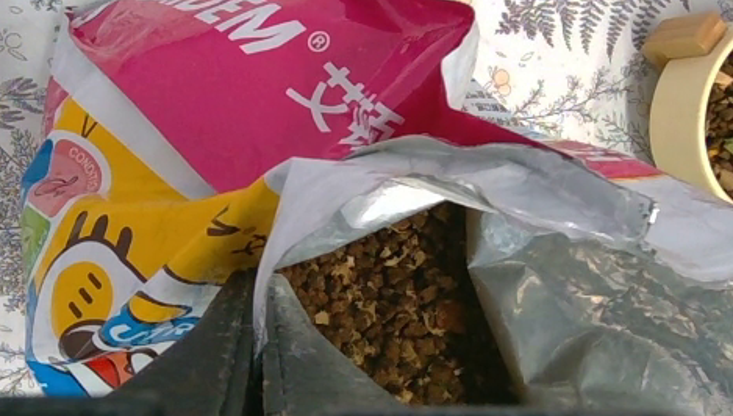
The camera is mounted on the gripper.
Input: How far off is the spot at (357, 399) from the spot at (474, 97)?
1: 216mm
2: 361mm
3: 130mm
Output: 2
Input: Let me know the depth of the spot at (357, 399).
1: 37mm
2: 55mm
3: 82mm
Output: 3
Input: Depth reading at the spot at (474, 97)?
1: 807mm
2: 425mm
Output: 2
Input: What is the distance between the camera and the spot at (117, 304)?
1: 89mm
2: 166mm
Output: 2
Input: Could you estimate how far the spot at (671, 66) is from the camera?
1: 444mm
2: 214mm
Output: 1
Input: What's the depth of the spot at (572, 113) in this frame?
1: 451mm
2: 241mm
Output: 1
